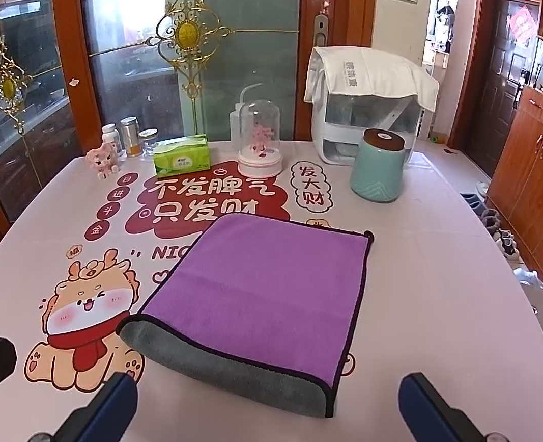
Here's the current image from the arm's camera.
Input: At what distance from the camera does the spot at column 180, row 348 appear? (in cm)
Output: 35.9 centimetres
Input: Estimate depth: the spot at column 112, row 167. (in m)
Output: 0.770 metres
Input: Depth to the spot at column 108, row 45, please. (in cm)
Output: 72.9 centimetres
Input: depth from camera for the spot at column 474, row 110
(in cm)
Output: 274.4 centimetres
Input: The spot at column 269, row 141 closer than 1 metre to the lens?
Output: yes
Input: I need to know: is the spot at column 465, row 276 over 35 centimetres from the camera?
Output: yes
